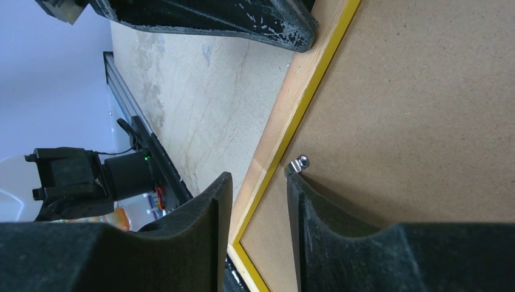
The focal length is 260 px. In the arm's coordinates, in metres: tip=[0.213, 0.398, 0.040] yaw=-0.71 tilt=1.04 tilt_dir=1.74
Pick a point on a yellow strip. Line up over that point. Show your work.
Yellow strip: at (281, 150)
Going straight down, the gripper lands at: (277, 171)
Offset right in the picture ≈ 0.003 m
Offset up in the picture ≈ 0.015 m
Picture right, in the arm's axes = (cos(yaw), sin(yaw)) = (cos(-0.71), sin(-0.71)) = (0.758, -0.652)
Picture up, in the arm's axes = (-sin(yaw), cos(yaw)) = (0.652, 0.758)
Move = offset right × picture right + offset up × picture up = 0.003 × (0.758, -0.652) + 0.015 × (0.652, 0.758) = (0.012, 0.009) m
Goal = tip + move = (0.213, 0.398) + (0.012, 0.009) = (0.225, 0.407) m
Length of the move = √(0.012² + 0.009²) = 0.015 m
Lined up to begin with (within 0.02 m)? 0.015 < 0.02, so yes
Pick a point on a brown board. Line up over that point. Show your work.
Brown board: at (402, 137)
Going straight down, the gripper lands at: (277, 171)
Offset right in the picture ≈ 0.066 m
Offset up in the picture ≈ 0.034 m
Picture right, in the arm's axes = (cos(yaw), sin(yaw)) = (cos(-0.71), sin(-0.71)) = (0.758, -0.652)
Picture up, in the arm's axes = (-sin(yaw), cos(yaw)) = (0.652, 0.758)
Move = offset right × picture right + offset up × picture up = 0.066 × (0.758, -0.652) + 0.034 × (0.652, 0.758) = (0.072, -0.017) m
Goal = tip + move = (0.213, 0.398) + (0.072, -0.017) = (0.285, 0.381) m
Length of the move = √(0.072² + (-0.017)²) = 0.074 m
Lined up to begin with (within 0.02 m)? 0.074 ≥ 0.02, so no
